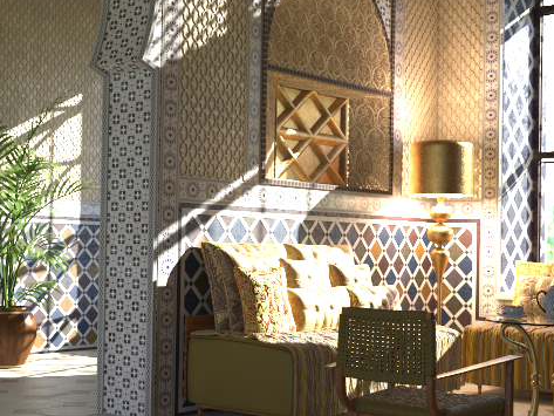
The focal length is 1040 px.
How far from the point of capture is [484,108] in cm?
1270

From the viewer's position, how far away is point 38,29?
14522 mm

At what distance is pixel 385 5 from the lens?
40.0 feet

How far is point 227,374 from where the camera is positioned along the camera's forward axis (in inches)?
354

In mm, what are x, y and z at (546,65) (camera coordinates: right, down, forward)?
(3518, -1864, 13650)

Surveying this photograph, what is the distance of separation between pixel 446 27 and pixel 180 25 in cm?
477

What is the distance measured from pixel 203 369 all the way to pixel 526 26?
6655 mm

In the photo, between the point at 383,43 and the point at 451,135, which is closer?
the point at 383,43

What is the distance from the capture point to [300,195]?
35.5ft

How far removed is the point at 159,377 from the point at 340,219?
3.15m

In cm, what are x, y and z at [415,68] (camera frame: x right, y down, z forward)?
(168, -169, 1269)

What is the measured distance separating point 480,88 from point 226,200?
14.3 feet

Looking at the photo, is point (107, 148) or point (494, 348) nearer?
point (107, 148)

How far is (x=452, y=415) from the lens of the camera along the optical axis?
583 cm

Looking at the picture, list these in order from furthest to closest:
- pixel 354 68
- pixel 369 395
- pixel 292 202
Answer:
pixel 354 68 → pixel 292 202 → pixel 369 395

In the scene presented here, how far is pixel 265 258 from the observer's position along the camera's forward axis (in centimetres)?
970

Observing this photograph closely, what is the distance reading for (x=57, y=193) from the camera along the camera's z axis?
13.3 m

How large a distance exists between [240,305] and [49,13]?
23.4 feet

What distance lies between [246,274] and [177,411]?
4.65ft

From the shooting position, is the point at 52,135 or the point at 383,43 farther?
the point at 52,135

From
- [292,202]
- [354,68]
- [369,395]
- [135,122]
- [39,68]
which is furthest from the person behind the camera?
[39,68]

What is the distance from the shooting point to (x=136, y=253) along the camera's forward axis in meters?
9.22

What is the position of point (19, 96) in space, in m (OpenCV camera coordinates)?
(-3.54, -1.53, 14.24)
